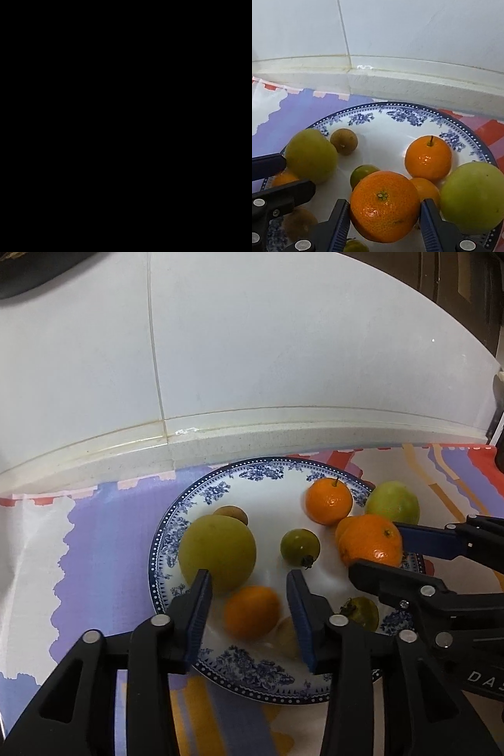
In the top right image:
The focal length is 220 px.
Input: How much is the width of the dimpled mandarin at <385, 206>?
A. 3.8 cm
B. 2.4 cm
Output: A
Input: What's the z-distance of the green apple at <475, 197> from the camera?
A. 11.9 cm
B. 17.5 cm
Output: A
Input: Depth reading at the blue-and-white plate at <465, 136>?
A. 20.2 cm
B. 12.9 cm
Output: A
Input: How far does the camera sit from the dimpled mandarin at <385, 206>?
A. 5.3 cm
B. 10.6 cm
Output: B
